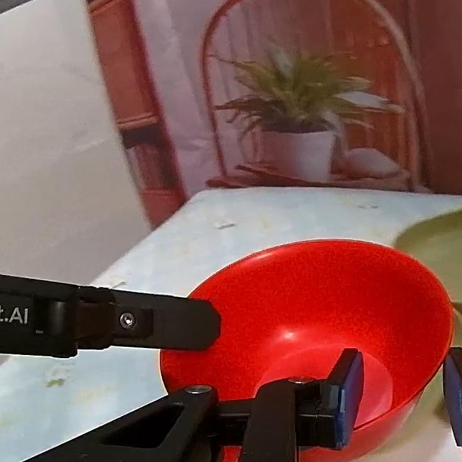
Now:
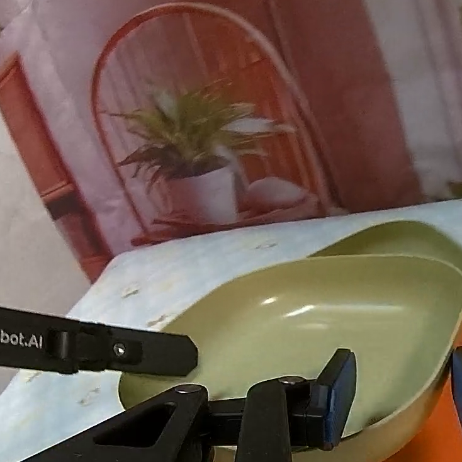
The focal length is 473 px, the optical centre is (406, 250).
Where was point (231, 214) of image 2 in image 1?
[323, 174]
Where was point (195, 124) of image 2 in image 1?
[308, 86]
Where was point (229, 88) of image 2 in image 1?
[351, 62]
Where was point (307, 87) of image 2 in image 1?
[425, 78]
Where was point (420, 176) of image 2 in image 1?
out of view
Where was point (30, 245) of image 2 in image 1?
[94, 167]
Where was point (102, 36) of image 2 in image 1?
out of view
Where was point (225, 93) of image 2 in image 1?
[346, 65]
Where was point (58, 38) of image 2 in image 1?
out of view
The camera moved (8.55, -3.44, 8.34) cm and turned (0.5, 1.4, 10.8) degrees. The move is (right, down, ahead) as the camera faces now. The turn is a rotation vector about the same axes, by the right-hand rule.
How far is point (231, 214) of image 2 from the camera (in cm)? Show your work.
In image 1: (323, 174)
Lens distortion: too large to triangulate
Depth by eye ≈ 67.6 cm
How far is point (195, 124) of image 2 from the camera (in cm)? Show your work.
In image 1: (308, 86)
Lens distortion: too large to triangulate
Depth by eye ≈ 60.0 cm
